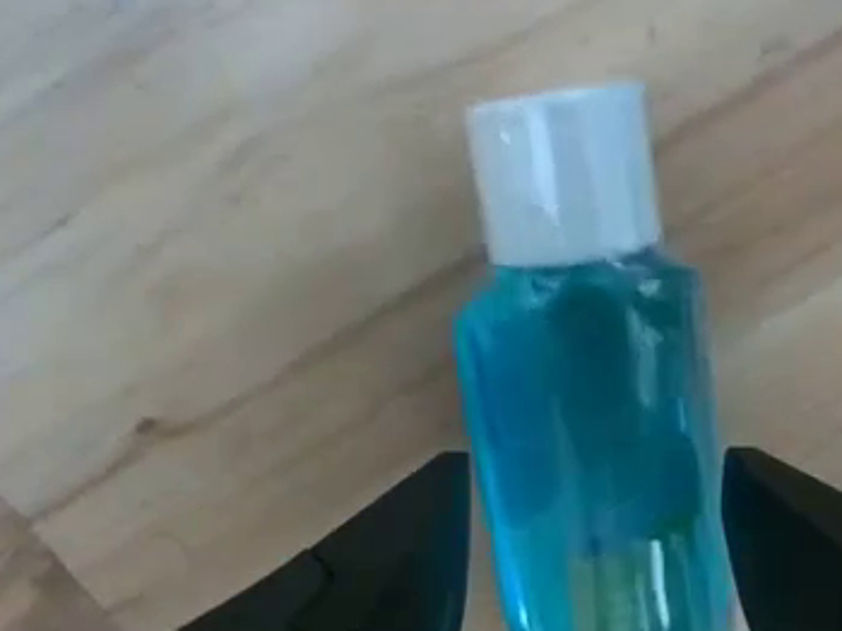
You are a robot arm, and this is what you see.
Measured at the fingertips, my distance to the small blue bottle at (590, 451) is 0.01 m.
